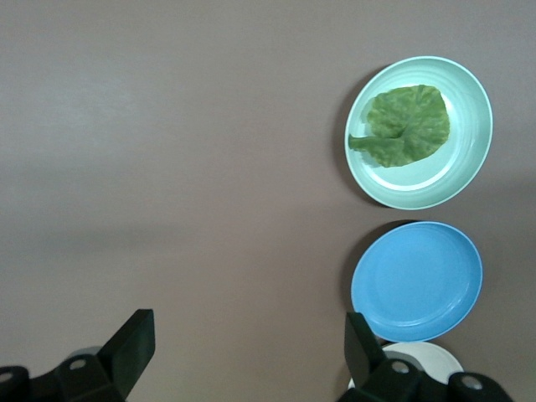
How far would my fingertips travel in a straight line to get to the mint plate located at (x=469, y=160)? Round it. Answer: approx. 42 cm
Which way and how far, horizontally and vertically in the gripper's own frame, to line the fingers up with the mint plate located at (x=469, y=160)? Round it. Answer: right 28 cm, up 10 cm
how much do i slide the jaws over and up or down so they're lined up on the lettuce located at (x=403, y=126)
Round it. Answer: right 19 cm, up 14 cm
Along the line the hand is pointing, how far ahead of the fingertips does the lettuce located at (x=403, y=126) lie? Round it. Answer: approx. 28 cm
